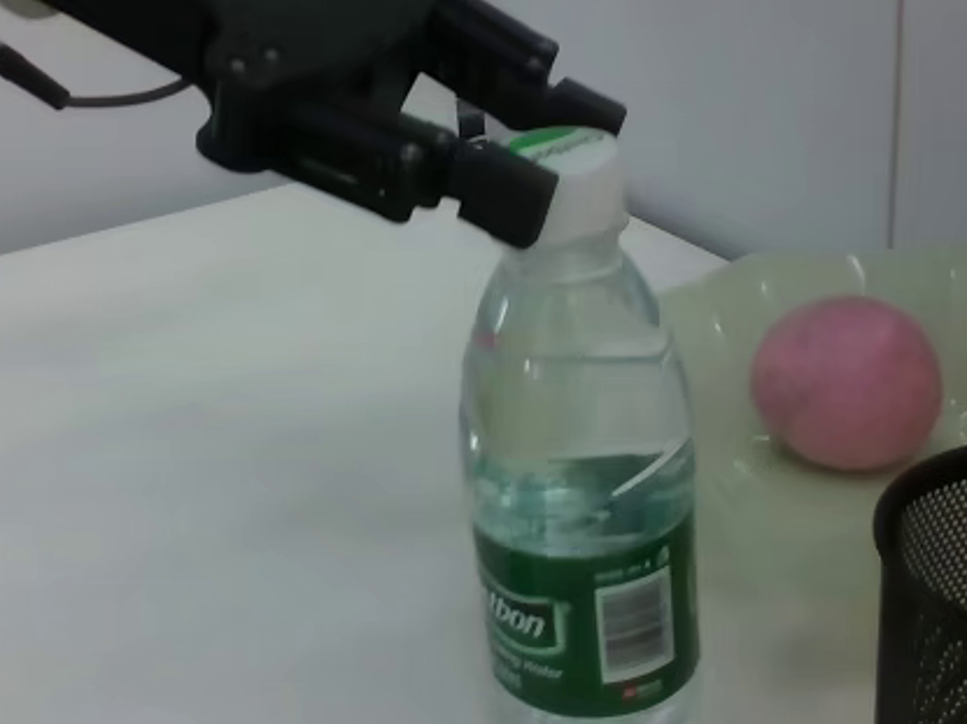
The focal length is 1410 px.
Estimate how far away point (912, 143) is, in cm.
59.0
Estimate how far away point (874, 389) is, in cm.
49.8
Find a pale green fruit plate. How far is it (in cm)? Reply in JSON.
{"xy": [958, 320], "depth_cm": 54.7}
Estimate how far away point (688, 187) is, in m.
0.76
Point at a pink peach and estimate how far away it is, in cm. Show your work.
Location: (849, 387)
Edges: (846, 296), (846, 471)
Size in pixels = 471 − 296 = 175 px
Real size ≈ 6.4 cm
Distance = focal length × real size ÷ size in pixels = 1410 × 6.4 ÷ 175 = 51.6 cm
